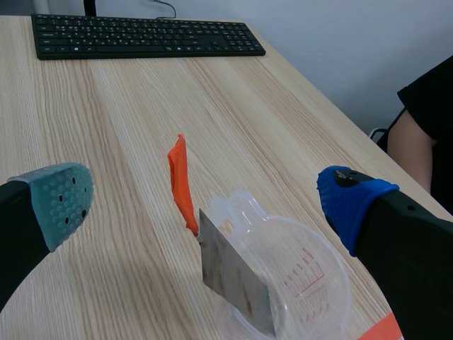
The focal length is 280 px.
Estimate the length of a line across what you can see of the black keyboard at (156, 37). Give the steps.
Real span ~ 41.1 cm
Opposite edges: (34, 37), (254, 37)
Span in pixels = 254 - 34 = 220 px
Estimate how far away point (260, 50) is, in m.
0.584
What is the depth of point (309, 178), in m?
0.386
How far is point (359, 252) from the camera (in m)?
0.094
